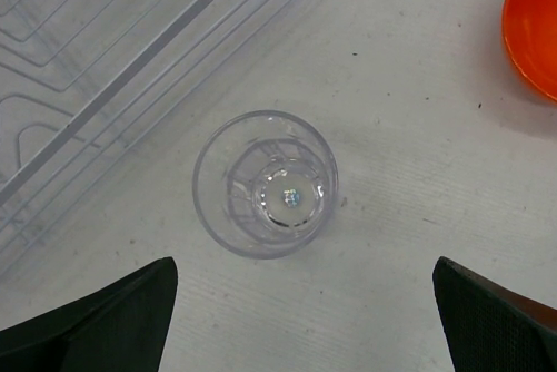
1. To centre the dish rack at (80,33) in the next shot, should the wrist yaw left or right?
Left
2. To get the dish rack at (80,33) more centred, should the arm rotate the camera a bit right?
No
